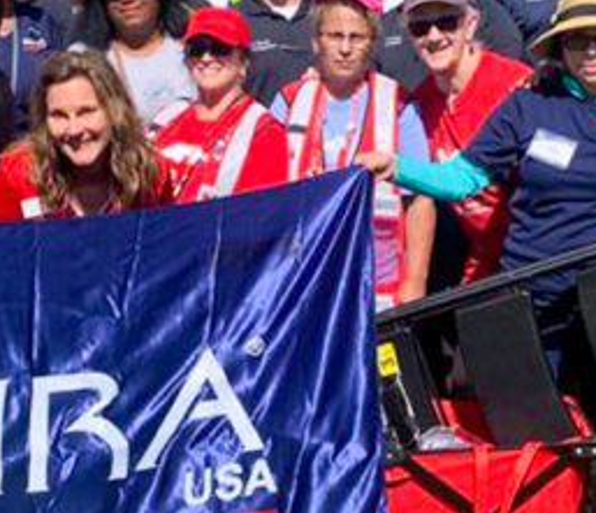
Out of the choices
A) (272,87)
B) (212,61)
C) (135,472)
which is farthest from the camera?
(272,87)

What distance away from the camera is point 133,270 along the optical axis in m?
4.60

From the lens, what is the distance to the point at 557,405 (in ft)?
16.6

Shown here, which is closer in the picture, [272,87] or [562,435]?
[562,435]

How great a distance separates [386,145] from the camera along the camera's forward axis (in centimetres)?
558

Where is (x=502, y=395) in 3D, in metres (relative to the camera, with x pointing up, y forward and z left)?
(-0.46, 5.10, -0.67)

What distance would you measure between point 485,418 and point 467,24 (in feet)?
4.97

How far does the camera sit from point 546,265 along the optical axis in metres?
4.77

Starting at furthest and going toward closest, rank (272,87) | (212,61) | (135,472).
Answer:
1. (272,87)
2. (212,61)
3. (135,472)

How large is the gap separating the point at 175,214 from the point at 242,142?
2.66ft

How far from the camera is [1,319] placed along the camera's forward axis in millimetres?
4471

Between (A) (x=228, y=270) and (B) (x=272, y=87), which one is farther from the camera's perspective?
(B) (x=272, y=87)

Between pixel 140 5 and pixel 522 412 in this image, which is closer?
pixel 522 412

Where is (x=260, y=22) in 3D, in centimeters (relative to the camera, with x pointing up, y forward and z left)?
(103, 692, 16)

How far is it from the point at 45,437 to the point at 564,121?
200cm

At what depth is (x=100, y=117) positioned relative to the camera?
497 cm

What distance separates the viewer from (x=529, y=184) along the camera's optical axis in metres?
5.23

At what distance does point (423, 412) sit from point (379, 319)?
643mm

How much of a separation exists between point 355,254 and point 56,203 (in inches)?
38.7

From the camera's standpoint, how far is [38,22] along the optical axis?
6.85 meters

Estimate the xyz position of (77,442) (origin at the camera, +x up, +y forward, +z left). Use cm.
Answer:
(-54, 452, 64)

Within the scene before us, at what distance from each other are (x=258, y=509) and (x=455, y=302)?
89cm

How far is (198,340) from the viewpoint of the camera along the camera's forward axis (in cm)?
466
